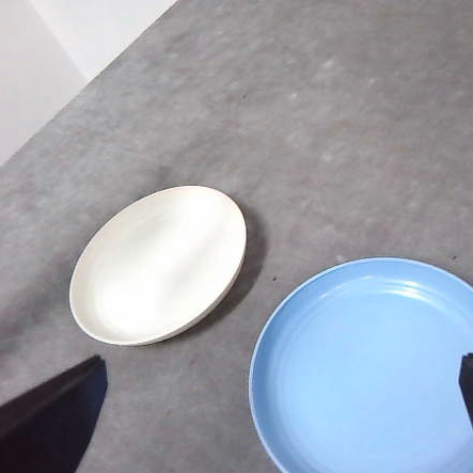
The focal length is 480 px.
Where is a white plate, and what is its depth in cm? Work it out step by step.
Position in the image: (161, 264)
Edges: (80, 325), (237, 207)
Apparent size = sqrt((237 - 80)**2 + (325 - 207)**2) = 196 px
Real size ~ 19.4 cm
Distance from the camera = focal length * real size / apparent size = 480 * 19.4 / 196 = 47.5 cm
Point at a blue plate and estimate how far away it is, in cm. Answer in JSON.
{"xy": [361, 419], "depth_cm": 36.3}
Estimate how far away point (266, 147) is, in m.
0.593
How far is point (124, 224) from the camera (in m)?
0.555
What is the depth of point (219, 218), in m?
0.520
